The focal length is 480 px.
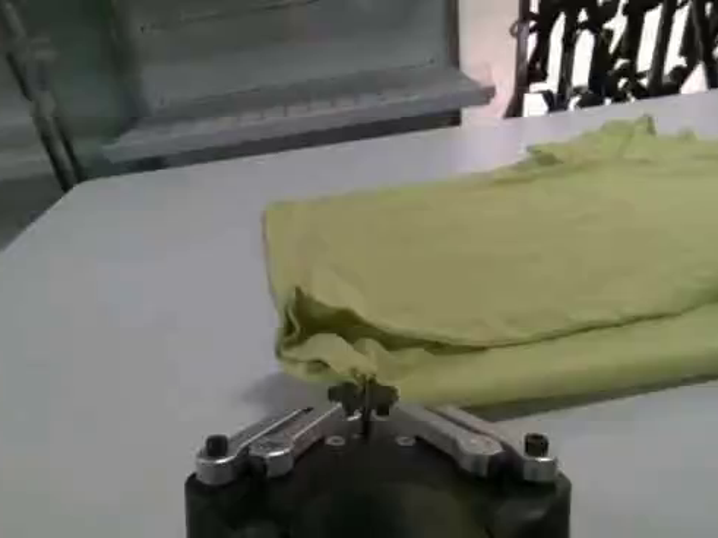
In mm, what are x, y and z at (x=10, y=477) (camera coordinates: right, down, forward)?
(-172, 103, 226)

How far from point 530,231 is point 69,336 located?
1.134 feet

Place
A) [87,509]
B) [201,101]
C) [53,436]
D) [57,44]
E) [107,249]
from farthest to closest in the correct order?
[201,101], [57,44], [107,249], [53,436], [87,509]

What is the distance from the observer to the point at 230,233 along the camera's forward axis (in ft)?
1.464

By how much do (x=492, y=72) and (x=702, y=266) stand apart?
1.321m

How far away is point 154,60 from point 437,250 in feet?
4.131

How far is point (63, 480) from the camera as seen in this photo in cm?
22.2

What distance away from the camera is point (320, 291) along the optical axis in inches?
12.50

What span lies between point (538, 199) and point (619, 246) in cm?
9.5

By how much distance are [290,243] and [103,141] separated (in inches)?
36.82

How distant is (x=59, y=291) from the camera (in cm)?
38.5

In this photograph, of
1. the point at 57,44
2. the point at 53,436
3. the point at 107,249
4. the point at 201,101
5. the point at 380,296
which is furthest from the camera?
the point at 201,101

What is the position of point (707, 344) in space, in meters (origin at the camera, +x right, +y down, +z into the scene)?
(0.174, 0.038, 0.250)

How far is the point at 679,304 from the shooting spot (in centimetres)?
28.5

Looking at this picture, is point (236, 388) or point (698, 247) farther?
point (698, 247)

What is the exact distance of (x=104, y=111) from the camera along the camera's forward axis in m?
1.128

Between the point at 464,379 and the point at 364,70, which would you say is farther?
the point at 364,70

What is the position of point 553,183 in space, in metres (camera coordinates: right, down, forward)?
(0.176, -0.078, 0.450)

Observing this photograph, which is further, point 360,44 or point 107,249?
point 360,44

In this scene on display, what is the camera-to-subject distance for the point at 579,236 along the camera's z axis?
36.5 centimetres

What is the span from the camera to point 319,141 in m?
1.429

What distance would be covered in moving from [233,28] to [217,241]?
108.5 centimetres

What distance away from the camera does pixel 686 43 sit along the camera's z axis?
4.512ft
